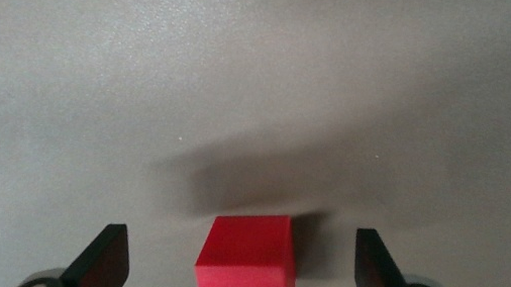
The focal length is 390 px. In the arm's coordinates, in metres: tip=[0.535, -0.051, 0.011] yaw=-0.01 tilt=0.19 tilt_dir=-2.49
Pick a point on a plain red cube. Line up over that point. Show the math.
Plain red cube: pixel (246, 274)
Spot straight below the gripper: (242, 252)
Offset right in the picture ≈ 0.005 m
Offset up in the picture ≈ -0.002 m
Picture right, in the arm's axes = (cos(yaw), sin(yaw)) = (cos(-0.01), sin(-0.01)) = (1.000, -0.010)
Picture up, in the arm's axes = (-sin(yaw), cos(yaw)) = (0.010, 1.000)
Move = offset right · picture right + offset up · picture up = 0.005 · (1.000, -0.010) + (-0.002) · (0.010, 1.000) = (0.005, -0.002) m
New position = tip + move = (0.535, -0.051) + (0.005, -0.002) = (0.540, -0.053) m
Distance to move = √(0.005² + (-0.002)²) = 0.005 m
Lined up already (within 0.02 m)? 0.005 < 0.02, so yes
